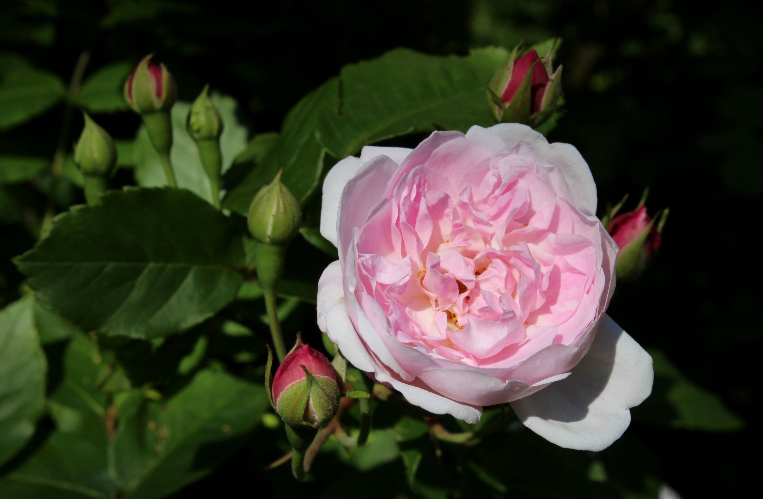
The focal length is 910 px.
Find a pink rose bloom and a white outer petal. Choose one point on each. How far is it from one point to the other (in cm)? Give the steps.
Pink rose bloom: pixel (482, 281), depth ≈ 19.6 cm
White outer petal: pixel (592, 394), depth ≈ 18.3 cm
Gap across the image ≈ 3.0 cm
Depth gap = 19.6 − 18.3 = 1.3 cm
Straight-line distance = √(gap across the image² + depth gap²) = √(3.0² + 1.3²) = 3.3 cm
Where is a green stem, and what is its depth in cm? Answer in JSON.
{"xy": [268, 285], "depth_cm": 21.3}
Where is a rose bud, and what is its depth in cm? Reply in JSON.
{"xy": [153, 107], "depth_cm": 24.0}
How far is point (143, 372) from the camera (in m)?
0.25
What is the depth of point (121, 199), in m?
0.22
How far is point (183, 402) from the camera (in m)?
0.28
